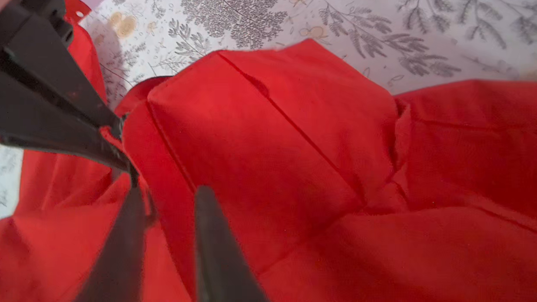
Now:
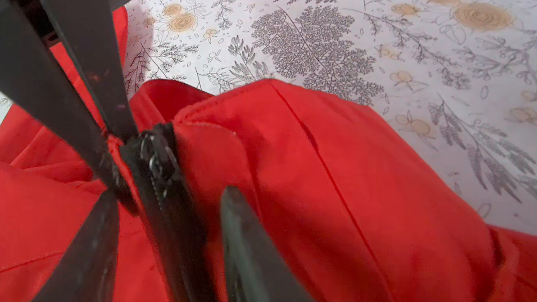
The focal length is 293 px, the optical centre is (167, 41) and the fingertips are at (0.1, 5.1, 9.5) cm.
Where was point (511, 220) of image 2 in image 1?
[382, 73]
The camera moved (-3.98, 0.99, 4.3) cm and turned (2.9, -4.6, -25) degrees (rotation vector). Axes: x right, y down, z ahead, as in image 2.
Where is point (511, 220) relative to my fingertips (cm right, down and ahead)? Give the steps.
Match in image 1: (382, 73)
Lens distortion: small
Corrected for the turn = (382, 73) rotated by (-2.9, 4.6, 25) degrees = (383, 191)
Disparity in x = 383 - 511 = -128 px
Pixels from centre = 383 - 167 = 216 px
Depth = (focal length · move right - pixels from centre · move ahead) / disparity = (293 · (-3.98) - 216 · 4.3) / (-128) = (-1166.14 - 928.8) / (-128) = -2094.94 / (-128) = 16.4 cm
Right of the camera ≈ 19.3 cm
Down from the camera ≈ 9.4 cm
From the fingertips = (right, down, depth) - fingertips = (19.3, 9.4, 16.4) - (0.1, 5.1, 9.5) = (19.2, 4.3, 6.9) cm
Would the fingertips close on that exact spot? no
